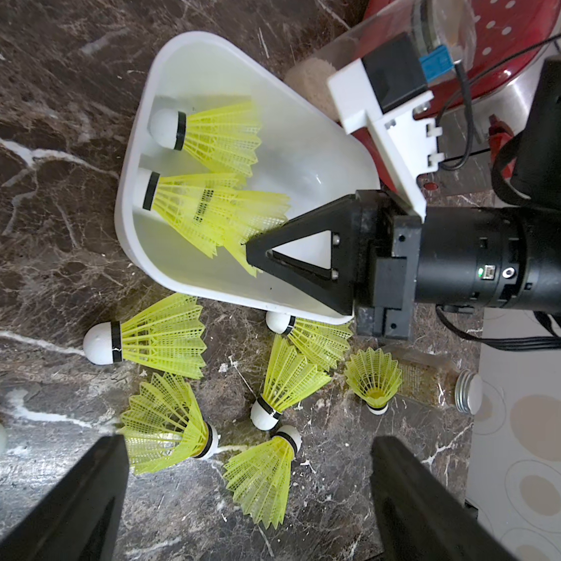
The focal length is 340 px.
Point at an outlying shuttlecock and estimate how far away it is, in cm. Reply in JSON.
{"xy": [257, 474], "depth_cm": 30.5}
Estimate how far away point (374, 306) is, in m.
0.18
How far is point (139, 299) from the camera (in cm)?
26.1
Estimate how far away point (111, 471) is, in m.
0.09
